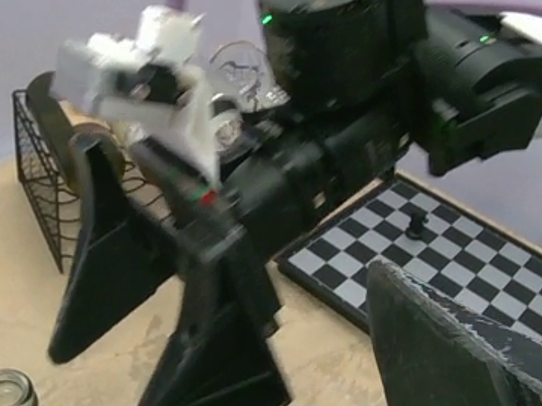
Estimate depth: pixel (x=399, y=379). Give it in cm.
Approx. 12.9 cm

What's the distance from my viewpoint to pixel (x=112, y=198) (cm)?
Approx. 32.4 cm

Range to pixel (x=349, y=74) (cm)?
Approx. 28.7 cm

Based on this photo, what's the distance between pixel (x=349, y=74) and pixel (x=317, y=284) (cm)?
Approx. 55.8 cm

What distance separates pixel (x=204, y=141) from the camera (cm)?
Approx. 26.7 cm

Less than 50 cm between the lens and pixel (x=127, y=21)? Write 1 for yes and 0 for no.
0

